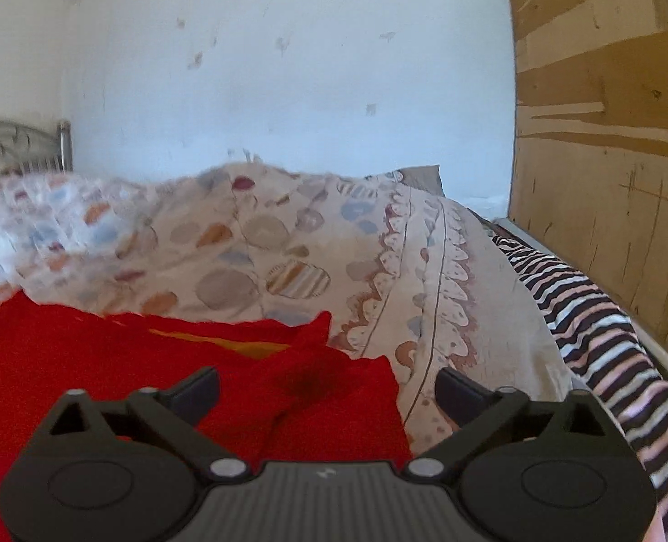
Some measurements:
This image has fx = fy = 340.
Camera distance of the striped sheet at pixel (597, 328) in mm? Around 328 millimeters.
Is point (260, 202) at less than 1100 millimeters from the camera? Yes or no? Yes.
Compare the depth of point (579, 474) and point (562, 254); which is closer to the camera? Point (579, 474).
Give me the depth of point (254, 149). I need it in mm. Around 1316 millimeters.
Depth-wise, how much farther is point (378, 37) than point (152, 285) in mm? Around 723 millimeters.
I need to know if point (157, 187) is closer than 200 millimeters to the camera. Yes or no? No.
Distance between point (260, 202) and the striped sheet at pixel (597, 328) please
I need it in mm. Around 539 millimeters.
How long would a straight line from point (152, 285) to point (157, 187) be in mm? Around 287 millimeters.
